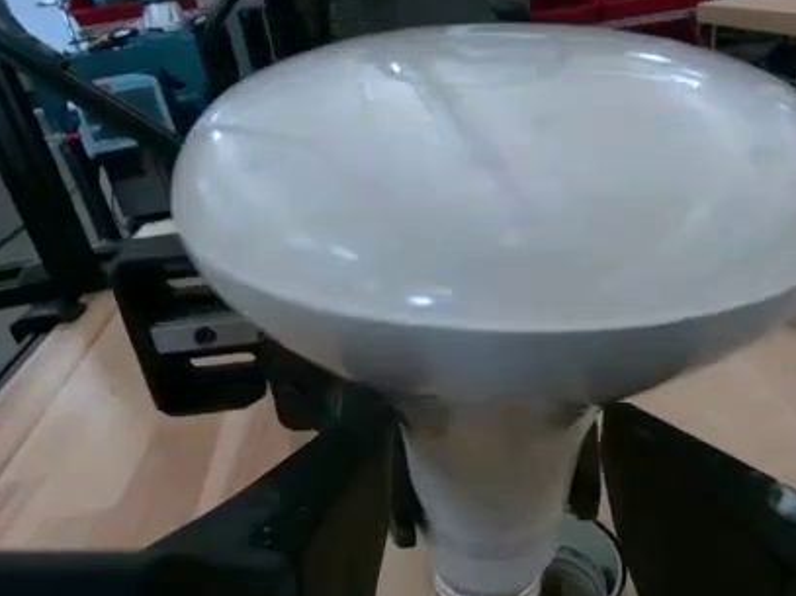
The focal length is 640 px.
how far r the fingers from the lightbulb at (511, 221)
~5 centimeters.
